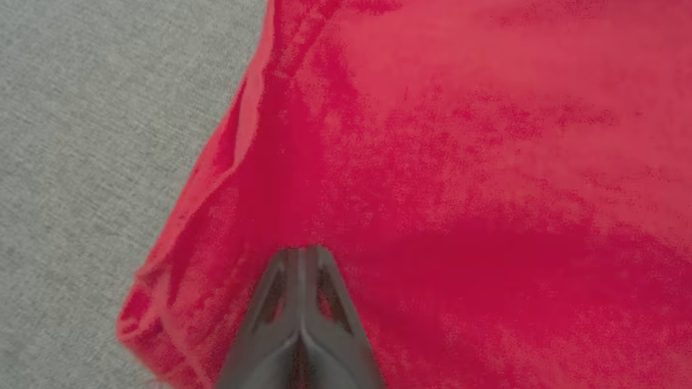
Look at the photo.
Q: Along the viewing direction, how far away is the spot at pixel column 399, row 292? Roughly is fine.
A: 13cm
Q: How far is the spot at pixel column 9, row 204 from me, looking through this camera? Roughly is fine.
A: 14cm
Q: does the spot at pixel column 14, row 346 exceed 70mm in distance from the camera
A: Yep
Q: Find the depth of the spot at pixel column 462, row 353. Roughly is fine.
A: 12cm
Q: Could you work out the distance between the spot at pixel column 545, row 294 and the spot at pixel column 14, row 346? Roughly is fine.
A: 15cm
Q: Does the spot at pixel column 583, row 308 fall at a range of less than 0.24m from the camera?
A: Yep
